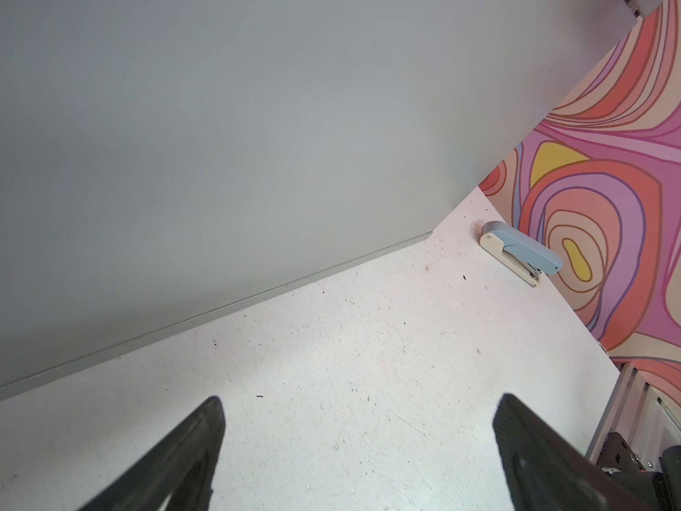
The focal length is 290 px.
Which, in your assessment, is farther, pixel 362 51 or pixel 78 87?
pixel 362 51

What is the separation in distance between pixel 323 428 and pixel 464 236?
410 millimetres

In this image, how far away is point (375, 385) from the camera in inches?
12.74

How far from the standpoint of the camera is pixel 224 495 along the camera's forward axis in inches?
9.21

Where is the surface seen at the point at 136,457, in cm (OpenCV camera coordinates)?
(-15.2, 14.1, 22.7)

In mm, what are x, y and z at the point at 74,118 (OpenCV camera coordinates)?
(-87, -42, 99)

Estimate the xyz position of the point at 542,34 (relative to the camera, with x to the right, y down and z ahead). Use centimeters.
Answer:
(13.6, -13.9, 18.1)

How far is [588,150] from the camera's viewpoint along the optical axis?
0.530 metres

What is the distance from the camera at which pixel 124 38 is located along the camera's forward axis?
8.7 centimetres

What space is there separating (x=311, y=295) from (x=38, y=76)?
0.926ft

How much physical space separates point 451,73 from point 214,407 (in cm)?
19.9

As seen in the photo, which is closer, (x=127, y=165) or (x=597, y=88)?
(x=127, y=165)

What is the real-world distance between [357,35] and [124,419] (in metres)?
0.294

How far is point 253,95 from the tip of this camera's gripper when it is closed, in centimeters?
12.2

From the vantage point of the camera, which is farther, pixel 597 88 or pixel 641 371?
pixel 641 371

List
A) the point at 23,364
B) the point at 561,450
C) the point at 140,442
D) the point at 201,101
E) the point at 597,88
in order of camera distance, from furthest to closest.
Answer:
the point at 597,88 > the point at 140,442 > the point at 23,364 > the point at 201,101 > the point at 561,450

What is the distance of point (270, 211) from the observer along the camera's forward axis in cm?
19.5

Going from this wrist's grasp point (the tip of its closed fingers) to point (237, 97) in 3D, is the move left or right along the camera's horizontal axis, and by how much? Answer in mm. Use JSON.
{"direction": "left", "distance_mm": 47}

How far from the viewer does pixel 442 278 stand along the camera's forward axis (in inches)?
17.87

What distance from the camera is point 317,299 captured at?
34.9 centimetres

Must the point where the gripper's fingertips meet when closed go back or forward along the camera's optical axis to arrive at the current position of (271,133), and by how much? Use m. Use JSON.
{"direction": "forward", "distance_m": 0.047}

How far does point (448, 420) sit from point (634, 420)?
0.404 metres

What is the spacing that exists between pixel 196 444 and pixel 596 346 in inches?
28.04

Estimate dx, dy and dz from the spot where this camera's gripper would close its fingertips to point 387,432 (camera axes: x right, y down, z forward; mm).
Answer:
(45, 126, 208)

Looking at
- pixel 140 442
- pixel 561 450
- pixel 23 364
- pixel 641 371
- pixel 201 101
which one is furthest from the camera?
pixel 641 371

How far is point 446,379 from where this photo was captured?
1.190ft

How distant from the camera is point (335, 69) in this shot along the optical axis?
0.128m
